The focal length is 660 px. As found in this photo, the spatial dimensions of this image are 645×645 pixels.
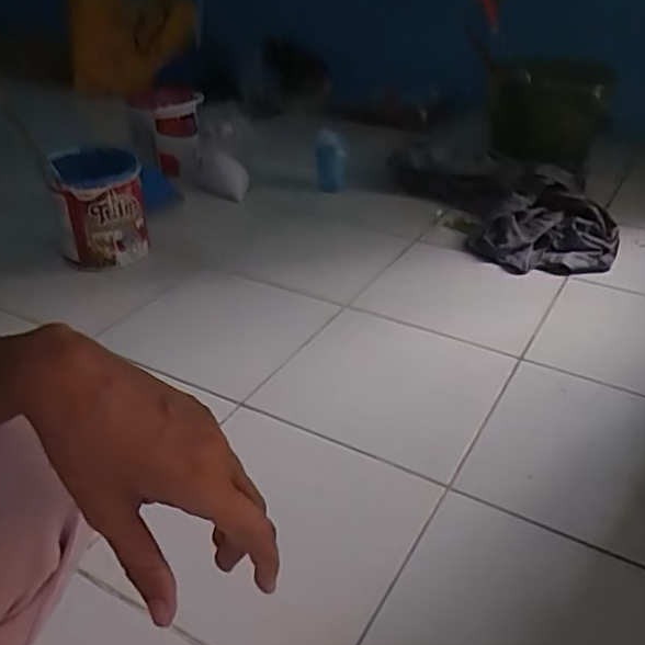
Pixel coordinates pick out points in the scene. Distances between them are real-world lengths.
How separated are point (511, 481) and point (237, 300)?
0.653 m

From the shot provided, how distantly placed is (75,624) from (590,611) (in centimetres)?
53.7

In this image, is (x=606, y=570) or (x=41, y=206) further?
(x=41, y=206)

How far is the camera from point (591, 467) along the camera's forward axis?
0.889m

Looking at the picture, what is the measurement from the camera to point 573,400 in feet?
3.245

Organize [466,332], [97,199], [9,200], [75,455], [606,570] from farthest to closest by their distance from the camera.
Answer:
1. [9,200]
2. [97,199]
3. [466,332]
4. [606,570]
5. [75,455]

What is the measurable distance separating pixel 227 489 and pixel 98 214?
1057mm

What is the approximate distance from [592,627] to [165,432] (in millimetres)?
591

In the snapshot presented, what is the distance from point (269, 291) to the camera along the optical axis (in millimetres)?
1270

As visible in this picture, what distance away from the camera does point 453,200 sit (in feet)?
5.242

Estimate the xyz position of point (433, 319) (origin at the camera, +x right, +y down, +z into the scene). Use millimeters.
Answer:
(191, -5, 1139)

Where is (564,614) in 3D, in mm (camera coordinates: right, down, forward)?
(258, 312, 713)

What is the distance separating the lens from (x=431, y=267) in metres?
1.440

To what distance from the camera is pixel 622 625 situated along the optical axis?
2.270 ft

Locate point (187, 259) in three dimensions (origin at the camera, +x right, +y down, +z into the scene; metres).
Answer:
(-0.289, -0.135, 1.413)

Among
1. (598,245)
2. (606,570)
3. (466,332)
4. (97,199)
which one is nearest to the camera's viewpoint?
(606,570)

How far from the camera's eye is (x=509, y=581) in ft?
2.448

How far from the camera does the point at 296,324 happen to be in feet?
4.031

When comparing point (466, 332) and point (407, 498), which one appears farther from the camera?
point (466, 332)

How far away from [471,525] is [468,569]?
5.6 centimetres

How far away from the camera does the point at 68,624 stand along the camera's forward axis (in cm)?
67.3

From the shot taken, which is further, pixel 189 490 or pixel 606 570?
pixel 606 570

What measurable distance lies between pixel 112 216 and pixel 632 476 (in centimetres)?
97.8
